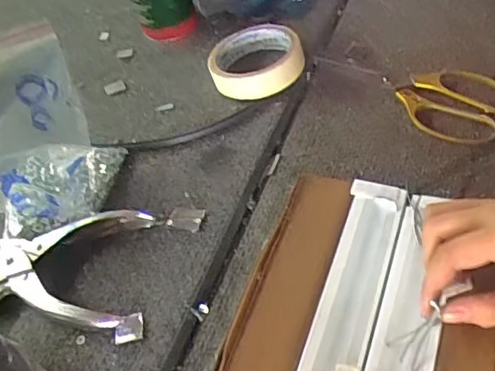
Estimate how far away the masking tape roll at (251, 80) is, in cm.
53.3
